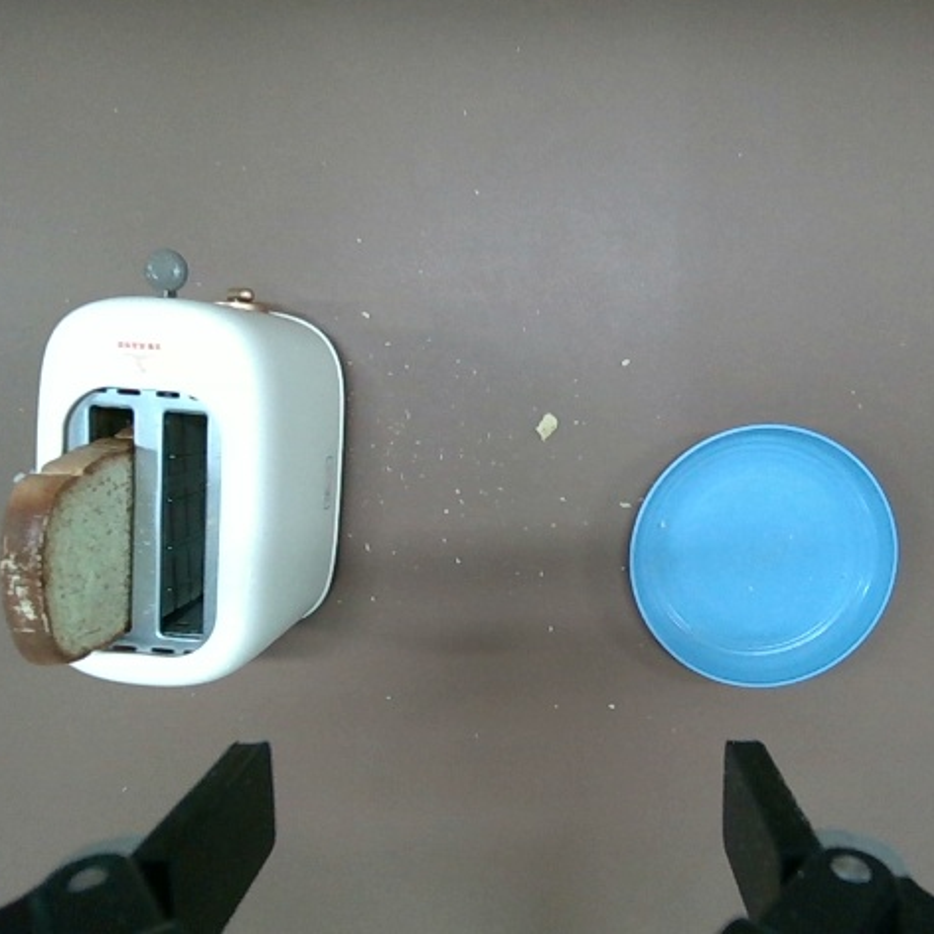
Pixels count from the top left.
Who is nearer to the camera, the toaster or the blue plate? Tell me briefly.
That's the toaster.
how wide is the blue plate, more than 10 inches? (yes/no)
no
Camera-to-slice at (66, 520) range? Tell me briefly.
Roughly 14.5 inches.
